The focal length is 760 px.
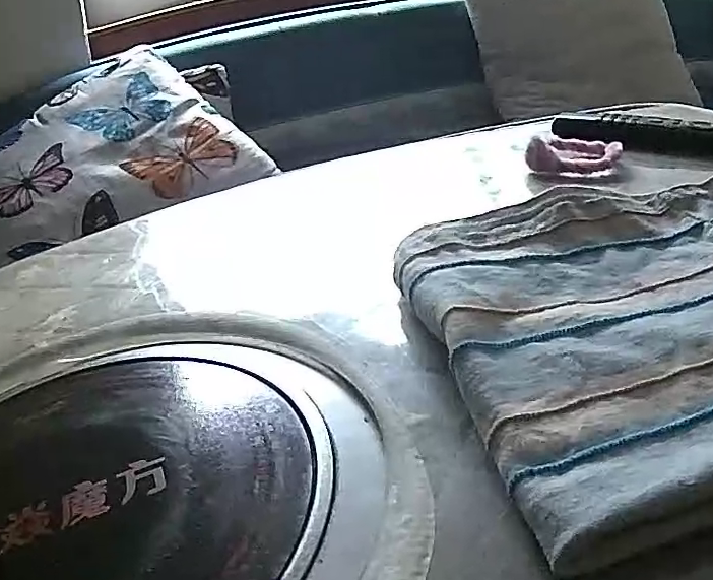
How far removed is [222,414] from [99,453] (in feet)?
0.191

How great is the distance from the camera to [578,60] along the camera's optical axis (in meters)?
1.975

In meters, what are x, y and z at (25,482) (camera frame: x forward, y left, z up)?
(0.303, 0.148, -0.075)

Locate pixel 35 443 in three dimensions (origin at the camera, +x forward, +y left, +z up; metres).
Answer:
(0.329, 0.153, -0.063)

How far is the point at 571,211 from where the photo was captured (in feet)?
1.211

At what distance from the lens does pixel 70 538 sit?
10.38 inches

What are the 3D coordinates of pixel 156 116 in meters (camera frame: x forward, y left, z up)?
(1.607, 0.443, 0.395)

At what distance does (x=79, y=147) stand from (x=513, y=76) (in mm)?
1127

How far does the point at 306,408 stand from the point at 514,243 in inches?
5.15

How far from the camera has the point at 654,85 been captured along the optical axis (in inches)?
78.52

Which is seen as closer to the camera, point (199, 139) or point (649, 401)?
point (649, 401)

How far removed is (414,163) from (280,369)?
0.303 meters

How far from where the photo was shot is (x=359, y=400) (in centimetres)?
30.3

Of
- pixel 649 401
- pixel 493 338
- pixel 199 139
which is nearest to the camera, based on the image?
pixel 649 401

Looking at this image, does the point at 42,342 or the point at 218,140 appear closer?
the point at 42,342

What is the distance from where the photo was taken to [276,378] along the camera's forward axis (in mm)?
334

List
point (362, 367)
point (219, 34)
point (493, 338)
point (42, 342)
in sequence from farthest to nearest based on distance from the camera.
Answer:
point (219, 34) → point (42, 342) → point (362, 367) → point (493, 338)

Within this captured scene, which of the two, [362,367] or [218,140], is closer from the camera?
[362,367]

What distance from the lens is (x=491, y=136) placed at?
0.650 meters

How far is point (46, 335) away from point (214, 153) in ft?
3.977

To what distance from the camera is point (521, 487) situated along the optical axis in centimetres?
21.9

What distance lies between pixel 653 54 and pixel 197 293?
1930 millimetres

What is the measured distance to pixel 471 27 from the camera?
200.4cm
